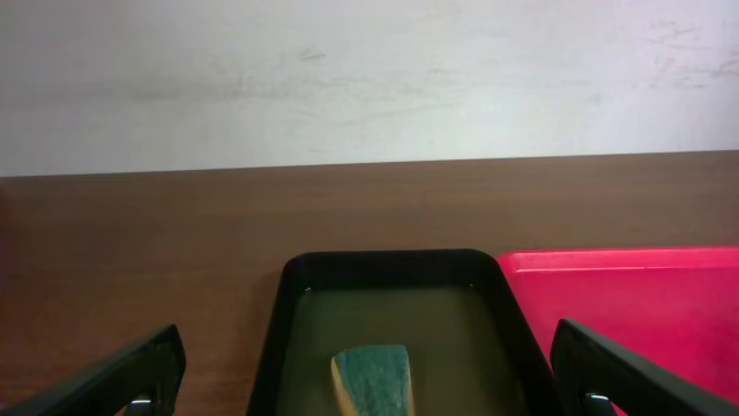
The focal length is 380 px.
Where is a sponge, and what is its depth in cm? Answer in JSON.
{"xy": [371, 368], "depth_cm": 24.9}
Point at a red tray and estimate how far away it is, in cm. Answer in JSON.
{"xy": [652, 295], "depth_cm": 34.7}
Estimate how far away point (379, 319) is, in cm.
32.4
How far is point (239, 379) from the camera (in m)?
0.276
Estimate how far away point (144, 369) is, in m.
0.079
